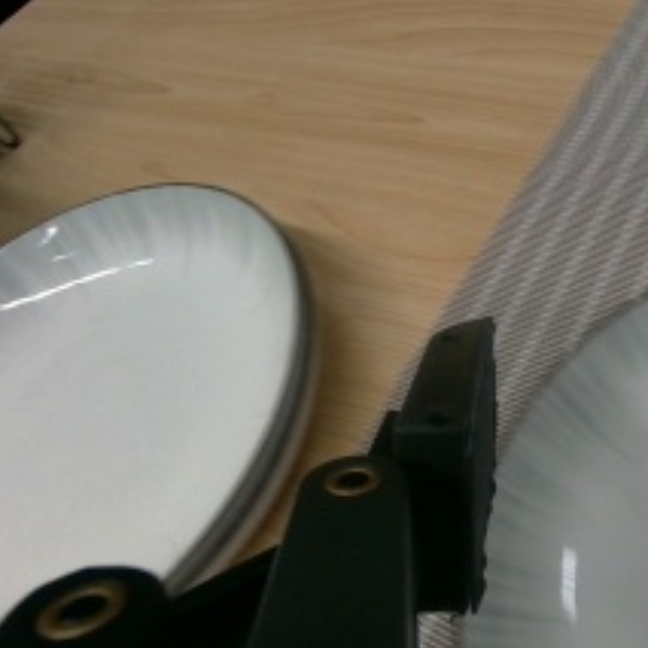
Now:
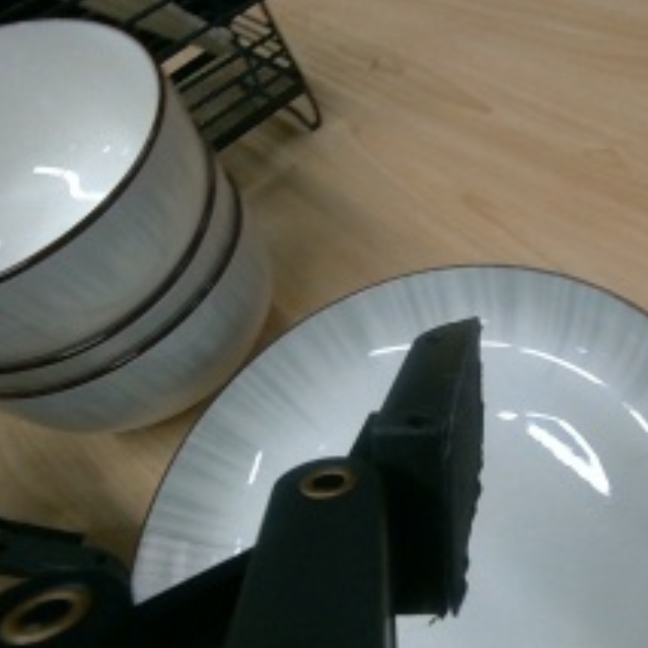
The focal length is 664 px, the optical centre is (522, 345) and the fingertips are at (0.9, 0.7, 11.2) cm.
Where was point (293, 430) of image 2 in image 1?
out of view
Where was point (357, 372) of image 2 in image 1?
[22, 322]
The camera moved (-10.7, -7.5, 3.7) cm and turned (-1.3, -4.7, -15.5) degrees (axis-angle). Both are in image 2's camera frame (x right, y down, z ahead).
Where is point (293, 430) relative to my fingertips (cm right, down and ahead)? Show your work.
Match in image 1: out of view, so can't triangulate
Depth ≈ 23.1 cm
Right of the camera = (x - centre x) · depth / focal length = (293 - 522) · 23.1 / 664 = -8.0 cm
Down from the camera = (y - centre y) · depth / focal length = (430 - 345) · 23.1 / 664 = 3.0 cm
From the fingertips = (right, down, depth) - fingertips = (-8.0, 3.0, 23.1) - (0.9, 0.7, 11.2) = (-8.9, 2.3, 11.9) cm
Between the fingers? no
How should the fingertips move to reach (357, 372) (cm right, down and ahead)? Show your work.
Match in image 1: (22, 322)
Lens distortion: small
Corrected for the turn = (22, 322) rotated by (1.3, 4.7, 15.5) degrees = (125, 190)
Parallax in x = 125 - 357 = -232 px
Pixels from centre = 125 - 522 = -397 px
Depth = (focal length · move right - pixels from centre · move ahead) / parallax = (664 · (-10.7) - (-397) · 3.7) / (-232) = (-7104.8 - (-1468.9)) / (-232) = -5635.9 / (-232) = 24.3 cm
Right of the camera = (x - centre x) · depth / focal length = (357 - 522) · 24.3 / 664 = -6.0 cm
Down from the camera = (y - centre y) · depth / focal length = (372 - 345) · 24.3 / 664 = 1.0 cm
From the fingertips = (right, down, depth) - fingertips = (-6.0, 1.0, 24.3) - (0.9, 0.7, 11.2) = (-6.9, 0.3, 13.1) cm
Between the fingers? no
